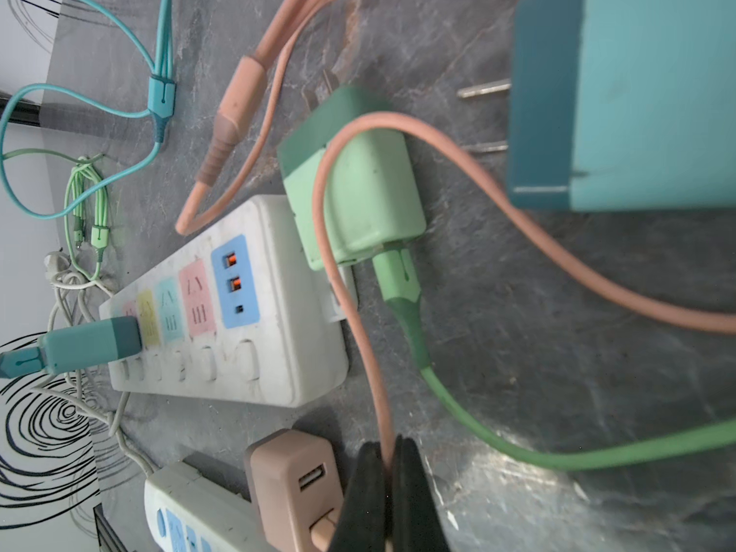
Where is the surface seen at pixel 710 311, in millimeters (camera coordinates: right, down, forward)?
(74, 7, 66)

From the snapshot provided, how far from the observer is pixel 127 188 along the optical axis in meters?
0.332

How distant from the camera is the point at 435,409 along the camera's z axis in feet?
0.385

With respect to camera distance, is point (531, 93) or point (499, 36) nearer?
point (531, 93)

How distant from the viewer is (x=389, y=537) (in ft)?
0.234

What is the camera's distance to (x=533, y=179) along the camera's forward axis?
0.201 feet

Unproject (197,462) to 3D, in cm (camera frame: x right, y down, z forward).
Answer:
(-14.0, 14.5, 28.3)

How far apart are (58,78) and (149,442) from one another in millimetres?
498

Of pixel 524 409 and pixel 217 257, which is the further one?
pixel 217 257

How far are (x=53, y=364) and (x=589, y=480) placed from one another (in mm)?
284

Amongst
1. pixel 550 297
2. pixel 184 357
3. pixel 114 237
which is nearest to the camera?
pixel 550 297

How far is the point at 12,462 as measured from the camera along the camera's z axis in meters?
0.617

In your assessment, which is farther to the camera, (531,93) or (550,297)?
(550,297)

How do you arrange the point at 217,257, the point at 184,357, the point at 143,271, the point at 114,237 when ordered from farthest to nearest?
the point at 114,237
the point at 143,271
the point at 184,357
the point at 217,257

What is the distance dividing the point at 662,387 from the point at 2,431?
3.012 feet

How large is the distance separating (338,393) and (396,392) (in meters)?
0.035

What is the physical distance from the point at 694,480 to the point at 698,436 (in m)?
0.011

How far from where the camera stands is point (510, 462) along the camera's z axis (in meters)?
0.101

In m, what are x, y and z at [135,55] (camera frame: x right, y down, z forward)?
(-0.191, -0.171, 0.278)

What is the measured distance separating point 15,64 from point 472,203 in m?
0.845

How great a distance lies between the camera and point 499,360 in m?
0.099

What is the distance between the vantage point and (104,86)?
0.346 meters

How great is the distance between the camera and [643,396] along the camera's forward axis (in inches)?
2.99
